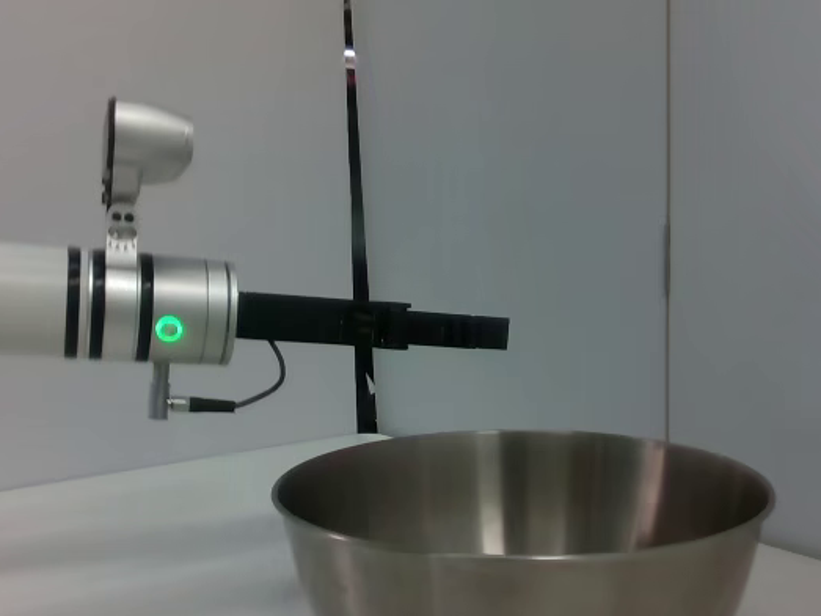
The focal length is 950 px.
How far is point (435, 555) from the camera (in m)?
0.354
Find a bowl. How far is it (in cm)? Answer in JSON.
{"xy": [526, 580], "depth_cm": 34.7}
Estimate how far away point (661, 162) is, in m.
0.638
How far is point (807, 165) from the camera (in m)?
0.548
